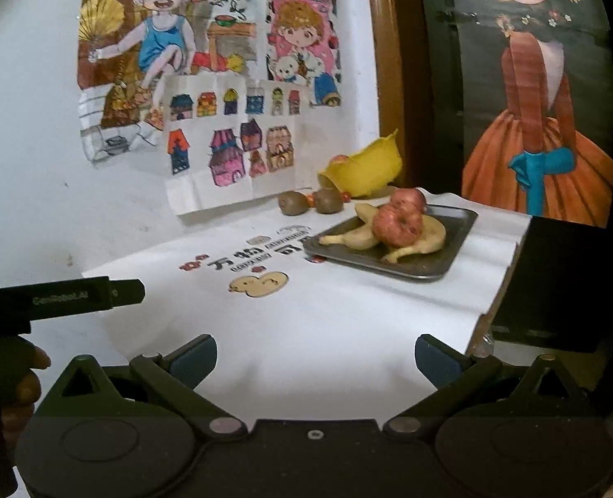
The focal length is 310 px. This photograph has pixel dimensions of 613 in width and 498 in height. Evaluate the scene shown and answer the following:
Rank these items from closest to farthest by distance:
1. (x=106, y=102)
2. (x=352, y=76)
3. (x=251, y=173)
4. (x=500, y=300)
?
(x=500, y=300)
(x=106, y=102)
(x=251, y=173)
(x=352, y=76)

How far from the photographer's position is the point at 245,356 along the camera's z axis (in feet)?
0.787

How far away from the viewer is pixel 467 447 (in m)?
0.041

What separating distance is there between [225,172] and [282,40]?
0.342 meters

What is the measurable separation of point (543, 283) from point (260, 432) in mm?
1196

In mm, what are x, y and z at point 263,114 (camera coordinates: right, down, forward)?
(-92, -284, 600)

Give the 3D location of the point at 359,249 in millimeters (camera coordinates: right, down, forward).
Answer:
(73, 1, 423)

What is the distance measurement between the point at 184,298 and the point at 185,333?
0.236 ft

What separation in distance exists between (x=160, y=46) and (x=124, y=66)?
0.075m

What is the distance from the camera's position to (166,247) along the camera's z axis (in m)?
0.481

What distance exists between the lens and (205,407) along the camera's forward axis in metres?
0.059

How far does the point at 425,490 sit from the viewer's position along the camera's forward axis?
0.034 meters

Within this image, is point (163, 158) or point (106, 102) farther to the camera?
point (163, 158)

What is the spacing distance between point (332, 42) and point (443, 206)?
1.737 feet

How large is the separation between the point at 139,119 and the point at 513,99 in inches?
39.56

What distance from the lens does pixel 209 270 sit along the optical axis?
15.65 inches

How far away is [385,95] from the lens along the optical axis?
2.473 feet

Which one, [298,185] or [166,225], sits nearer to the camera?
[166,225]

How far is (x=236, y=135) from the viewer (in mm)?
566

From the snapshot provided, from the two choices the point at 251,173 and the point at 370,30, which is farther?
the point at 370,30

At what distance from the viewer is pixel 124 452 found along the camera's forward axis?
0.127 feet

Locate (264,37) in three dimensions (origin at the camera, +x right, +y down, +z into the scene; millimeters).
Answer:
(-93, -458, 546)

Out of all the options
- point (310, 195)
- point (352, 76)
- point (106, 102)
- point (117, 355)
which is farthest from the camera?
point (352, 76)
